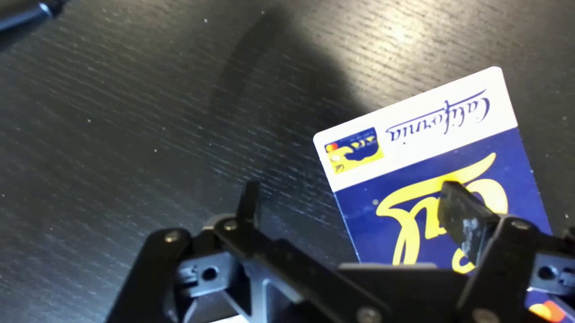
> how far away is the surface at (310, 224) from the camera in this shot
172 millimeters
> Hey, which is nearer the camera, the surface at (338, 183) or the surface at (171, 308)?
the surface at (171, 308)
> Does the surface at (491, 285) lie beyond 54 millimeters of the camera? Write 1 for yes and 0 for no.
1
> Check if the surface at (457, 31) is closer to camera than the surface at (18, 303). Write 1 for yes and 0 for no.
1
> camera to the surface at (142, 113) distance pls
167 millimeters
